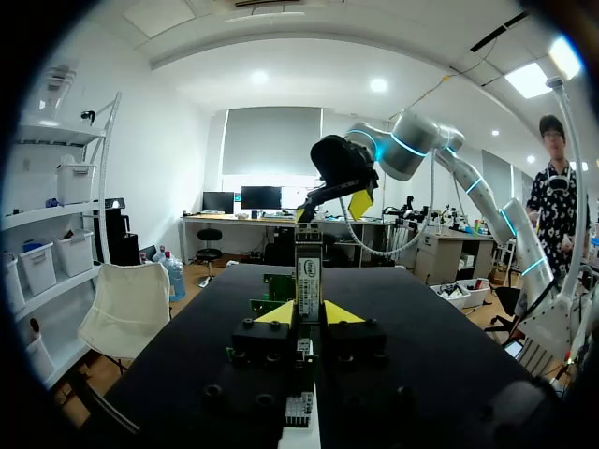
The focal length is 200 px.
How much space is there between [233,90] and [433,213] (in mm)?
3124

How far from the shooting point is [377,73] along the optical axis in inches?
66.77

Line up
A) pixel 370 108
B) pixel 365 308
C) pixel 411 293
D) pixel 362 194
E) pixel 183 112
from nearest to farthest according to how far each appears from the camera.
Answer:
pixel 362 194
pixel 365 308
pixel 411 293
pixel 183 112
pixel 370 108

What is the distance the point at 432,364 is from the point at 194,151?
11.235ft

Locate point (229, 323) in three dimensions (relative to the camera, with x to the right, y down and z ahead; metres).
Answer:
(-0.164, 0.197, 0.354)

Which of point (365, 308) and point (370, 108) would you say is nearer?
point (365, 308)

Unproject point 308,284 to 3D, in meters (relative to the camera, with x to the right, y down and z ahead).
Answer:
(0.000, 0.033, 0.114)

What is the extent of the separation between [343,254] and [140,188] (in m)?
2.775

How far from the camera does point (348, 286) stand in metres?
0.566

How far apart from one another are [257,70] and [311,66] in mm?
652

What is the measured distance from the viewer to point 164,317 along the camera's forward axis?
2.359 feet

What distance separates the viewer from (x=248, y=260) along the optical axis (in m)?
2.935

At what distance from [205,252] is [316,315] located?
2269mm

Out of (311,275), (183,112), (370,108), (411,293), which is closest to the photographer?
(311,275)

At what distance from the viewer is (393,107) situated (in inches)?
96.56

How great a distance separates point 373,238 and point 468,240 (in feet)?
4.718

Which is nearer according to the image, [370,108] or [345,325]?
[345,325]

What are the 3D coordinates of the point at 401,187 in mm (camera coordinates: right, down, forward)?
(1516, -677, 2930)

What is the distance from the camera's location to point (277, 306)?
0.191 m

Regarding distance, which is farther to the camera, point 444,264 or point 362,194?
point 444,264

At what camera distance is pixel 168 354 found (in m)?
0.217

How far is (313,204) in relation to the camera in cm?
35.6

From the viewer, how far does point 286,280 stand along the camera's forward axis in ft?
0.864
